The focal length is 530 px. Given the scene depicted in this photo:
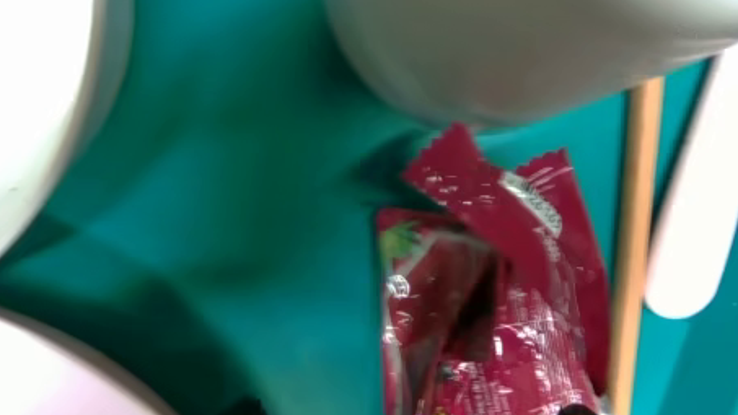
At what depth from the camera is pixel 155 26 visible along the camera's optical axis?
124 millimetres

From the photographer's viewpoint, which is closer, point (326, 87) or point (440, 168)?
point (440, 168)

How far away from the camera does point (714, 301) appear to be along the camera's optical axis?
139mm

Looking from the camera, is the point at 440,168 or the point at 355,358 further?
the point at 355,358

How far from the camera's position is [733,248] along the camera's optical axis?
137 mm

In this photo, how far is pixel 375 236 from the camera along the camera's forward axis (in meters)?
0.13

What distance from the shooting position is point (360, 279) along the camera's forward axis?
5.26 inches

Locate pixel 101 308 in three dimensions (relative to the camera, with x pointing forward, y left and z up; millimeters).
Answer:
(130, 63, -24)

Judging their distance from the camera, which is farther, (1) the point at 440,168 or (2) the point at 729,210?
(2) the point at 729,210

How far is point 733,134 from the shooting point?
0.13m

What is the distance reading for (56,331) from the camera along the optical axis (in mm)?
127

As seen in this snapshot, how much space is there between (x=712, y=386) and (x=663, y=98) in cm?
8.1

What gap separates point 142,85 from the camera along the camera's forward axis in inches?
4.92

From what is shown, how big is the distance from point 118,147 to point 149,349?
0.05 meters

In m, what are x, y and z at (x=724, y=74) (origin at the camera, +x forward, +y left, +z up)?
(0.130, -0.091, 0.035)

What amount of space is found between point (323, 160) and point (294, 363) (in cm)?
5.2

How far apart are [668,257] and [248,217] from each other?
0.359 feet

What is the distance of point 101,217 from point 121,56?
0.04 metres

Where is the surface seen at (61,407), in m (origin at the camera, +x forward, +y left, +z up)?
(0.124, 0.070, -0.046)

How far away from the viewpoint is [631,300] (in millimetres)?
135

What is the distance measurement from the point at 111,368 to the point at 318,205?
6.0 cm
